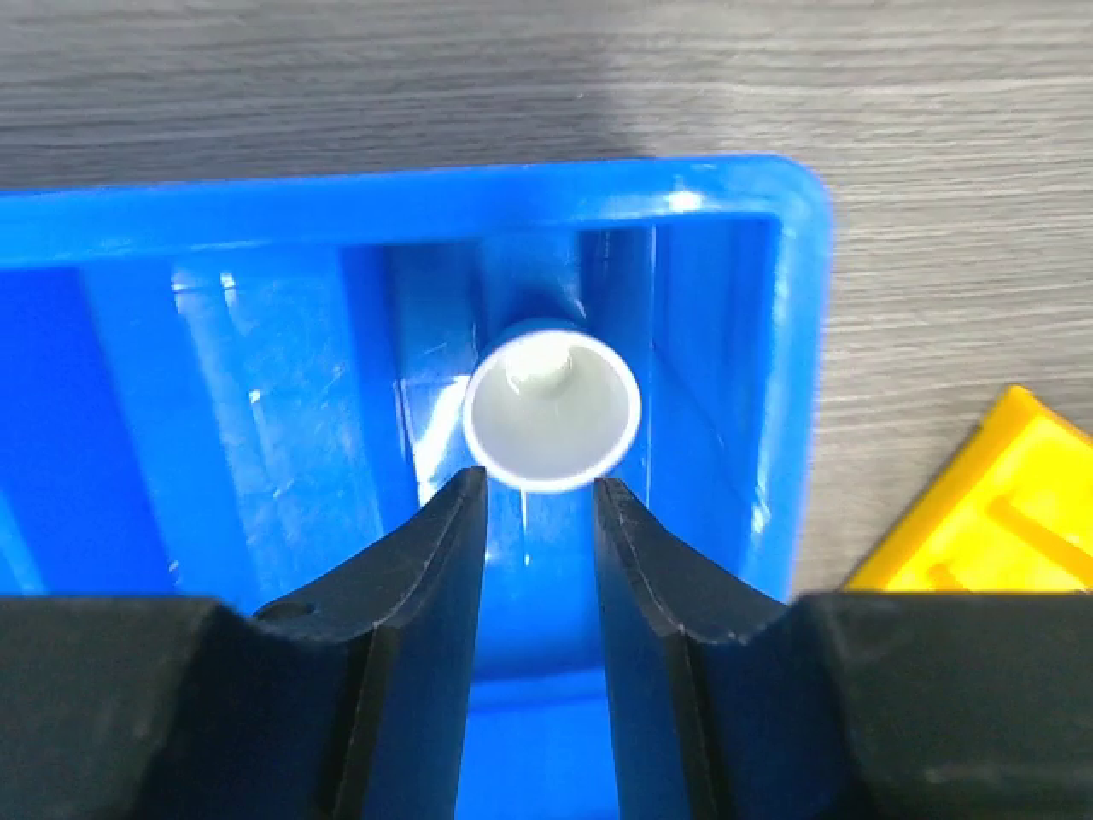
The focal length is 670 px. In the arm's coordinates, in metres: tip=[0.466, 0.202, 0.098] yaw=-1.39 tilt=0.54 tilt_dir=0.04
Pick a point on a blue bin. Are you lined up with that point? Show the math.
Blue bin: pixel (236, 359)
Spot straight below the gripper: (527, 432)
Error right in the image: about -0.084 m
Error up in the image: about 0.014 m
Image right, in the arm's axes = (cos(yaw), sin(yaw)) = (cos(-1.39), sin(-1.39)) = (0.180, -0.984)
Image up, in the arm's axes = (-sin(yaw), cos(yaw)) = (0.984, 0.180)
Move = error right * image right + error up * image up = -0.084 * (0.180, -0.984) + 0.014 * (0.984, 0.180) = (-0.001, 0.085) m
Target = tip + move = (0.466, 0.202) + (-0.001, 0.085) = (0.465, 0.287) m
Distance to move = sqrt((-0.001)^2 + 0.085^2) = 0.085 m
Lined up (within 0.02 m)? 0.085 >= 0.02, so no
